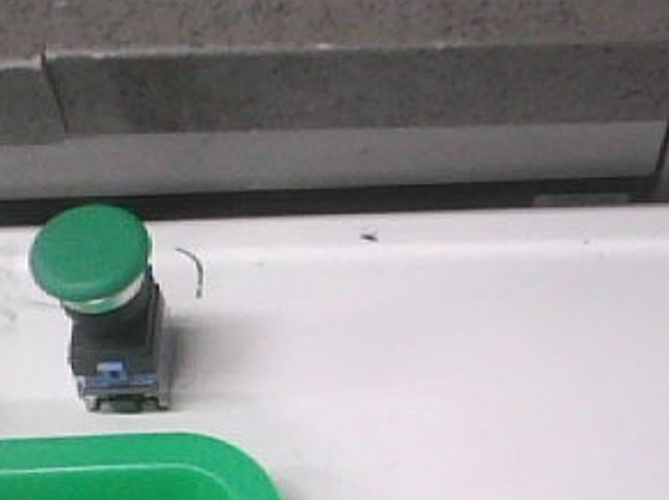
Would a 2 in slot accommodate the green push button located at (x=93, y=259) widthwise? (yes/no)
yes

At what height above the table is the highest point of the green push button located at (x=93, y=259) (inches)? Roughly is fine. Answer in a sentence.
Its top is 3 in up.

